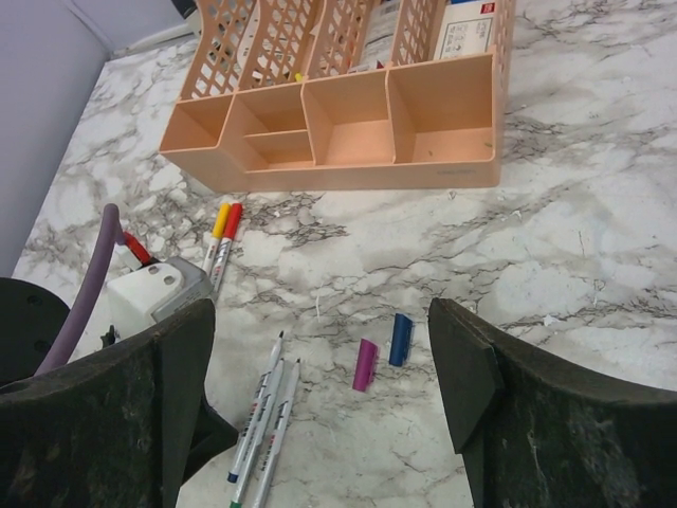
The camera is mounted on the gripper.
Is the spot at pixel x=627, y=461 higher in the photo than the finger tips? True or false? false
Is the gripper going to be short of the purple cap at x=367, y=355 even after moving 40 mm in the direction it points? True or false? true
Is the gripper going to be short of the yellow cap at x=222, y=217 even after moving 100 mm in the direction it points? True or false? true
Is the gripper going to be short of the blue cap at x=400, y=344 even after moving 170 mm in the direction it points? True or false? false
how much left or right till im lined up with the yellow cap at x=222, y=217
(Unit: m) 0.121 m to the left
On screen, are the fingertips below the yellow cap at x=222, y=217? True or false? true
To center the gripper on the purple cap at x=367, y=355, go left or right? right
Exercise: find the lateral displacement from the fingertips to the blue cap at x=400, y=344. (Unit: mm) 56 mm to the right
